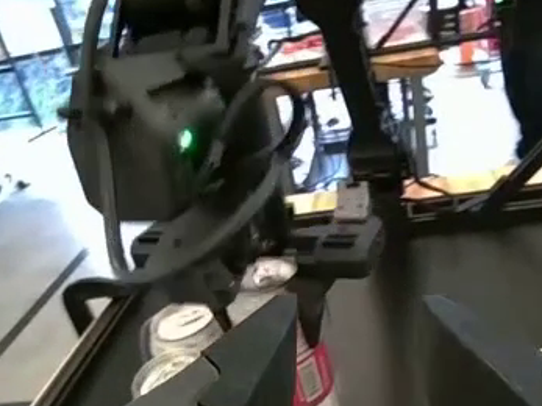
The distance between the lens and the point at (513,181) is 0.678 m.
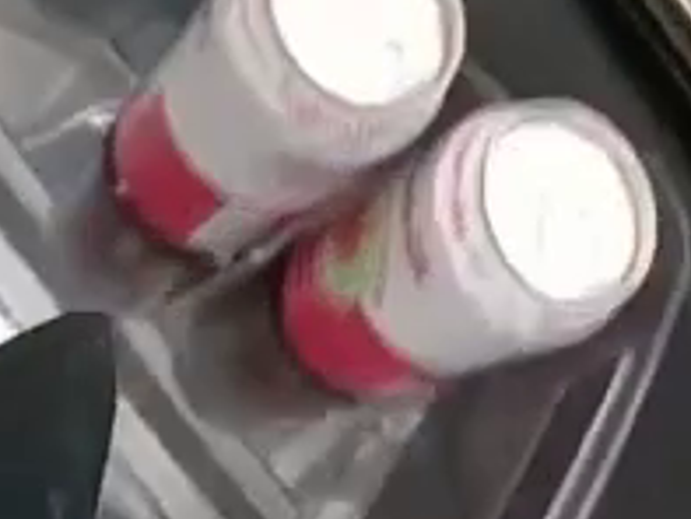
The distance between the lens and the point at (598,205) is 0.295 m.
